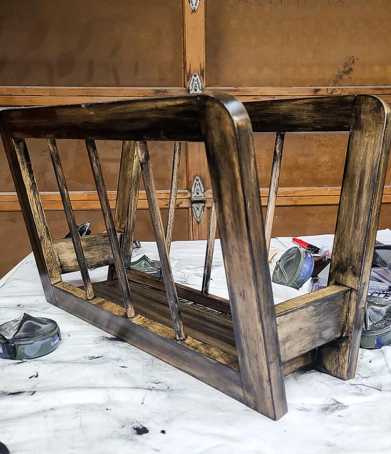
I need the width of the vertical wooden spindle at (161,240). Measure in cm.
1.2 centimeters
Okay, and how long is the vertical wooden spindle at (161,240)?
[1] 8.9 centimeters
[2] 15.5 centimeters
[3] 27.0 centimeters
[3]
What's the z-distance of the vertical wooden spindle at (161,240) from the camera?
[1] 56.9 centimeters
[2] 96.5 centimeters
[2]
